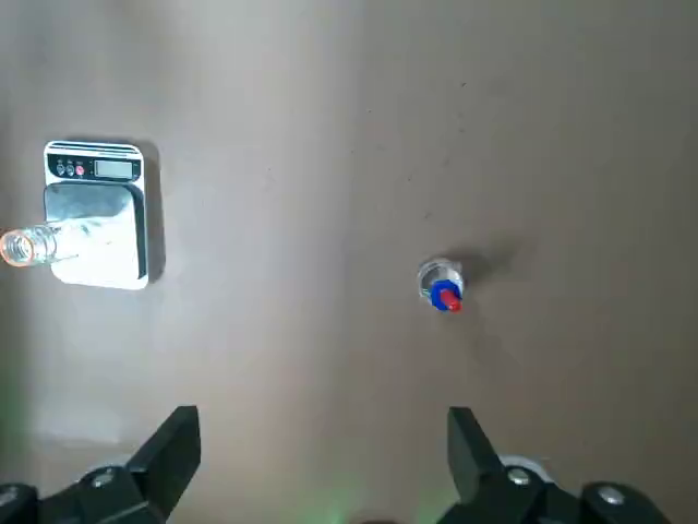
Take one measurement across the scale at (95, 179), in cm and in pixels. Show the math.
Real size ≈ 20.1 cm
Opposite edges: (93, 142), (97, 285)
Size in the image = √((97 − 93)² + (285 − 142)²) = 143 px
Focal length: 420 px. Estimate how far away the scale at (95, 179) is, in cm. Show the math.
Distance from the camera = focal length × real size / size in the image = 420 × 20.1 / 143 = 59.0 cm
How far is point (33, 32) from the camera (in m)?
0.567
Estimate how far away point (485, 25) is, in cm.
51.0
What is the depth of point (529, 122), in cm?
52.8
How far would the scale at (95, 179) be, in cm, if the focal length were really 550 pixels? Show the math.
Distance from the camera = focal length × real size / size in the image = 550 × 20.1 / 143 = 77.3 cm
